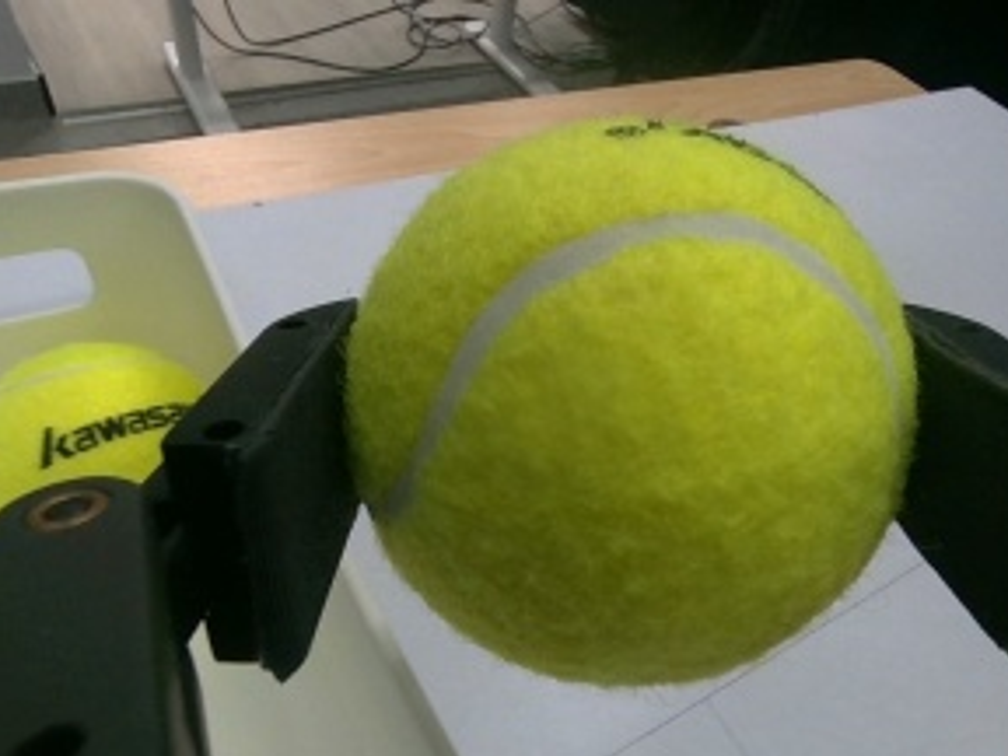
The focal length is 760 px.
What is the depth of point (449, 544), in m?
0.068
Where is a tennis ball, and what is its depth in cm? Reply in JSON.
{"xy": [635, 365], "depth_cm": 5.9}
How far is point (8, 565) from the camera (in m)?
0.064
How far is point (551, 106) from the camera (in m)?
0.538
